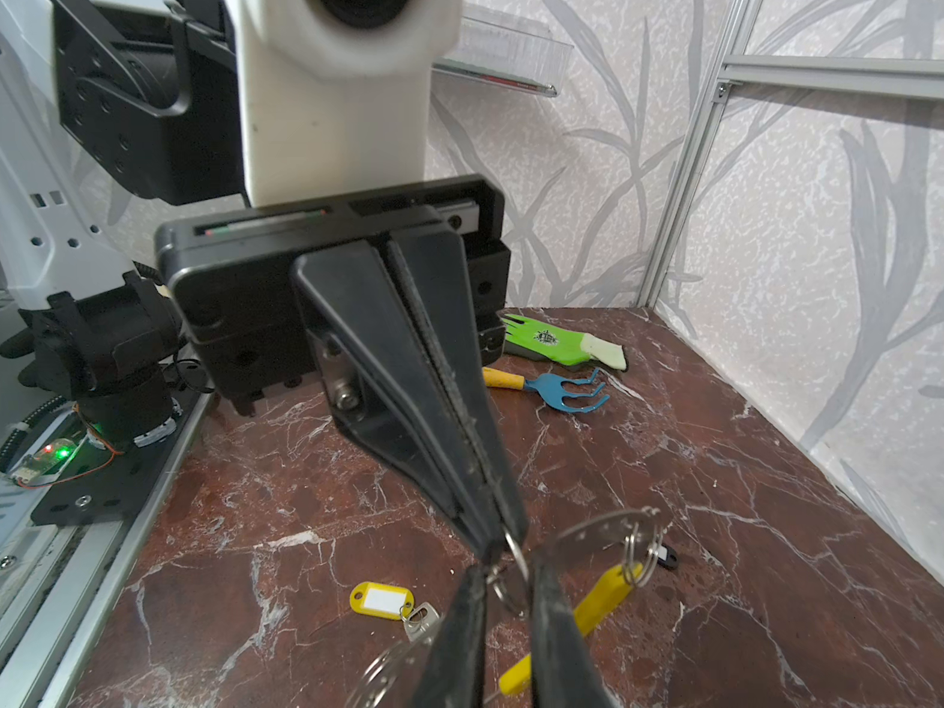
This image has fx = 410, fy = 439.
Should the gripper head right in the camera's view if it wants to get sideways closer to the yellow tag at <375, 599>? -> no
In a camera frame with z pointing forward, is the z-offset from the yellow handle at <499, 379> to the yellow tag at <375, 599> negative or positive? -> negative
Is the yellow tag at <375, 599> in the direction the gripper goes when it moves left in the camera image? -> yes
